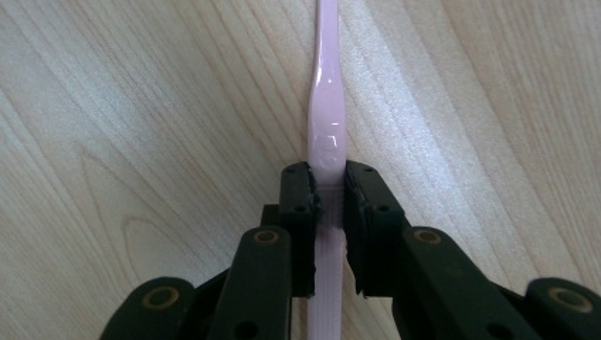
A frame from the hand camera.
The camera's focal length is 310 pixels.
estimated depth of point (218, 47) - 10.3 cm
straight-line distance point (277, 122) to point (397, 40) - 4.9 cm
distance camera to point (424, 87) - 10.5 cm
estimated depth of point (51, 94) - 10.7 cm
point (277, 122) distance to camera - 10.8 cm
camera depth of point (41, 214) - 11.5 cm
